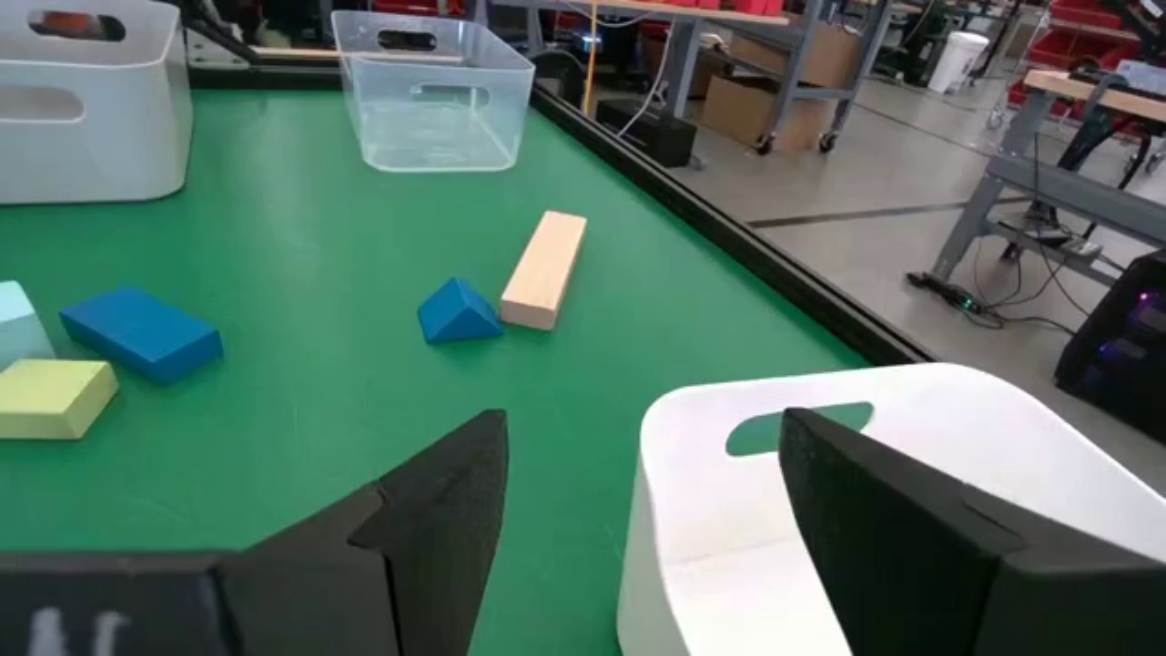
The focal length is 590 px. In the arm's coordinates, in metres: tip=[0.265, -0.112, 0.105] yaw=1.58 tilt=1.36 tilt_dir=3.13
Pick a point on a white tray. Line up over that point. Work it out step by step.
White tray: pixel (726, 529)
Going straight down, the gripper lands: below the image
Offset right in the image ≈ 0.053 m
Offset up in the image ≈ 0.059 m
Image right, in the arm's axes = (cos(yaw), sin(yaw)) = (cos(1.58), sin(1.58)) = (-0.009, 1.000)
Image up, in the arm's axes = (-sin(yaw), cos(yaw)) = (-1.000, -0.009)
Move = offset right · image right + offset up · image up = 0.053 · (-0.009, 1.000) + 0.059 · (-1.000, -0.009) = (-0.059, 0.052) m
Target = tip + move = (0.265, -0.112) + (-0.059, 0.052) = (0.206, -0.060) m
Length of the move = √((-0.059)² + 0.052²) = 0.079 m
Already lined up (within 0.02 m)? 0.079 ≥ 0.02, so no
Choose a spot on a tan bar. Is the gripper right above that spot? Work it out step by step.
Tan bar: pixel (545, 268)
Going straight down, the gripper lands: below the image
Offset right in the image ≈ -0.024 m
Offset up in the image ≈ 0.223 m
Image right, in the arm's axes = (cos(yaw), sin(yaw)) = (cos(1.58), sin(1.58)) = (-0.009, 1.000)
Image up, in the arm's axes = (-sin(yaw), cos(yaw)) = (-1.000, -0.009)
Move = offset right · image right + offset up · image up = -0.024 · (-0.009, 1.000) + 0.223 · (-1.000, -0.009) = (-0.223, -0.026) m
Target = tip + move = (0.265, -0.112) + (-0.223, -0.026) = (0.042, -0.138) m
Length of the move = √((-0.223)² + (-0.026)²) = 0.225 m
Lined up (within 0.02 m)? 0.225 ≥ 0.02, so no
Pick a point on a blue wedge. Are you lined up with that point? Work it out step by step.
Blue wedge: pixel (458, 312)
Going straight down, the gripper lands: below the image
Offset right in the image ≈ -0.062 m
Offset up in the image ≈ 0.166 m
Image right, in the arm's axes = (cos(yaw), sin(yaw)) = (cos(1.58), sin(1.58)) = (-0.009, 1.000)
Image up, in the arm's axes = (-sin(yaw), cos(yaw)) = (-1.000, -0.009)
Move = offset right · image right + offset up · image up = -0.062 · (-0.009, 1.000) + 0.166 · (-1.000, -0.009) = (-0.165, -0.063) m
Target = tip + move = (0.265, -0.112) + (-0.165, -0.063) = (0.100, -0.175) m
Length of the move = √((-0.165)² + (-0.063)²) = 0.177 m
Lined up (within 0.02 m)? 0.177 ≥ 0.02, so no
